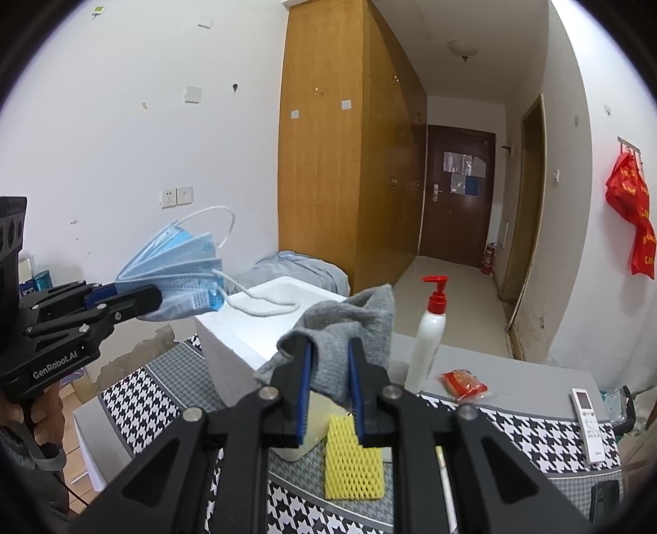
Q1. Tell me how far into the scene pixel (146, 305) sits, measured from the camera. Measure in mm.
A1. Pixel (146, 305) sits about 140 millimetres away.

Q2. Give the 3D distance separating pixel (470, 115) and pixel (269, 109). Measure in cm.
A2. Close to 305.4 centimetres.

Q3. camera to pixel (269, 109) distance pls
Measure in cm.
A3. It's about 130.9 centimetres away.

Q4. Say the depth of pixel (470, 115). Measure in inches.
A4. Roughly 103.6 inches from the viewpoint.

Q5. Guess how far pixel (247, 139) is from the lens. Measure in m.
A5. Roughly 1.257 metres.

